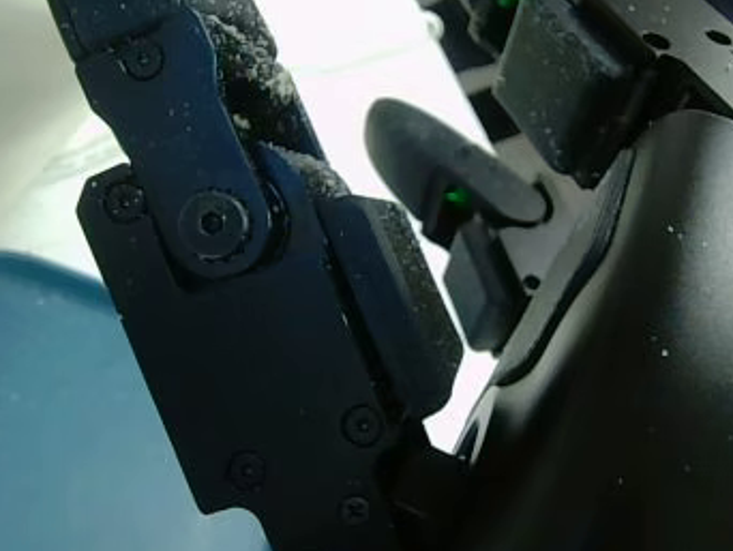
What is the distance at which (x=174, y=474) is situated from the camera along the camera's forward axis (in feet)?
0.927

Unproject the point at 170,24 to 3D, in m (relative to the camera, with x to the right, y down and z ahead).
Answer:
(-0.021, -0.028, 0.075)

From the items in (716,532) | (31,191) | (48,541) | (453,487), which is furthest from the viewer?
(31,191)

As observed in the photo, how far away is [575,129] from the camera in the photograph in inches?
3.76

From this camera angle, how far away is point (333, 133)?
1.389ft

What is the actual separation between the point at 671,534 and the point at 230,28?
72mm

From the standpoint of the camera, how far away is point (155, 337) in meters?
0.078

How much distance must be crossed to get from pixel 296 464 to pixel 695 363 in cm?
4.5

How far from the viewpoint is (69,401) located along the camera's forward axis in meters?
0.264

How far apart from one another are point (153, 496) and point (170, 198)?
0.229m

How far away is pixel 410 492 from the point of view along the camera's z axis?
7.4 centimetres

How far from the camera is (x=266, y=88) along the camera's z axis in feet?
0.275

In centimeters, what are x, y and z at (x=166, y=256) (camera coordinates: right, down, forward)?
(-2.2, -0.2, 7.7)

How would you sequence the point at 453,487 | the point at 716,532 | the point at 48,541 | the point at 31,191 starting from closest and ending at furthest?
the point at 716,532, the point at 453,487, the point at 48,541, the point at 31,191

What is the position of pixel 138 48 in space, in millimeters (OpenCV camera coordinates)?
(-25, -25, 75)

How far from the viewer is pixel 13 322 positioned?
260 mm

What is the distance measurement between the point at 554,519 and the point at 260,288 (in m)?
0.040

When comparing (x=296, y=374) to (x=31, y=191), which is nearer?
(x=296, y=374)

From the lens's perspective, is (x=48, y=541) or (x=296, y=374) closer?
(x=296, y=374)

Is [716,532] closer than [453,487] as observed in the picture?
Yes

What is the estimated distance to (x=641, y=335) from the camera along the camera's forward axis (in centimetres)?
6.0

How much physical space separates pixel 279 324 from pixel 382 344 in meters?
0.012

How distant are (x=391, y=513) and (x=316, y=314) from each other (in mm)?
24
